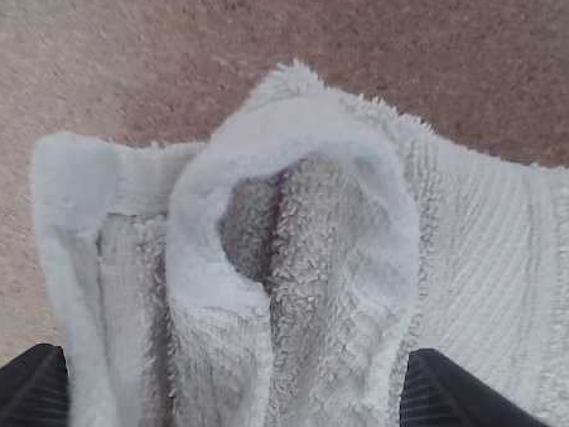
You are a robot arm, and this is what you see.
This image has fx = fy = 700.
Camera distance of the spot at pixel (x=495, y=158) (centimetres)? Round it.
16 cm
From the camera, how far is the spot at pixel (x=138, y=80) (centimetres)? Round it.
17 cm
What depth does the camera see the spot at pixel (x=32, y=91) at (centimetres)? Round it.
17 cm
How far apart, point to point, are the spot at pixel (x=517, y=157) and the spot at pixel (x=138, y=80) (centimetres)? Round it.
10 cm
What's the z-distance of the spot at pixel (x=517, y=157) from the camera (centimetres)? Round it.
17 cm
